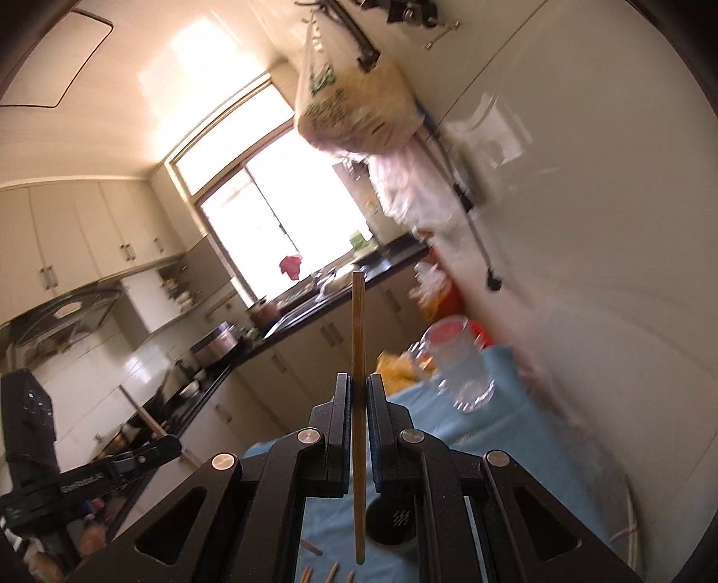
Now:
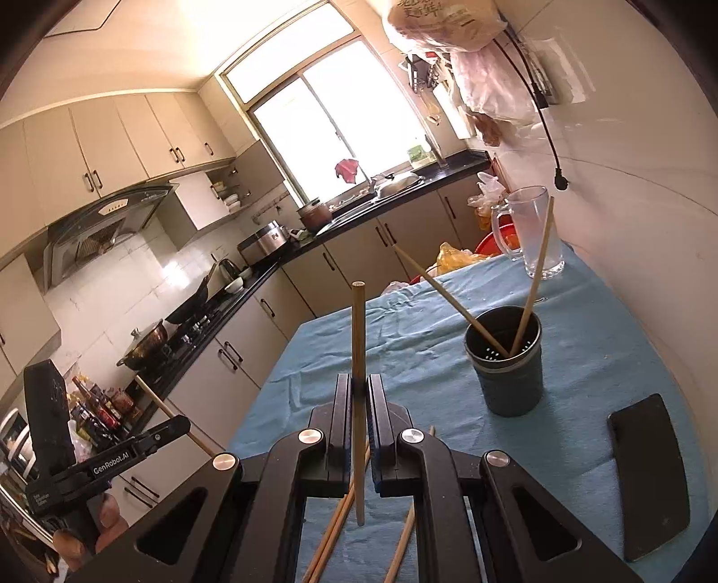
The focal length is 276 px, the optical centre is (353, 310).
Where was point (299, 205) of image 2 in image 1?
[248, 304]
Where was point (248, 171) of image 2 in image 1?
[198, 267]
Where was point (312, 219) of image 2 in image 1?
[260, 319]
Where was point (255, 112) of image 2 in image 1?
[202, 206]
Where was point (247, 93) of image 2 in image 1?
[194, 185]
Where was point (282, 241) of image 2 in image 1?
[233, 343]
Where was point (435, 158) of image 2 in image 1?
[377, 245]
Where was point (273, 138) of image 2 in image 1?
[219, 234]
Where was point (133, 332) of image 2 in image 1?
[97, 436]
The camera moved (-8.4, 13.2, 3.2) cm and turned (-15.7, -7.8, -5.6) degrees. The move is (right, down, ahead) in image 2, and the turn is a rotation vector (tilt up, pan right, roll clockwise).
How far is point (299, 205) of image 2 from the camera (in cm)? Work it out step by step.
Same point in image 1: (248, 304)
Lens distortion: too large to triangulate
Depth by eye: about 208.9 cm
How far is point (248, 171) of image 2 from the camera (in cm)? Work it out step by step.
Same point in image 1: (198, 267)
Lens distortion: too large to triangulate
Depth by eye: about 195.8 cm
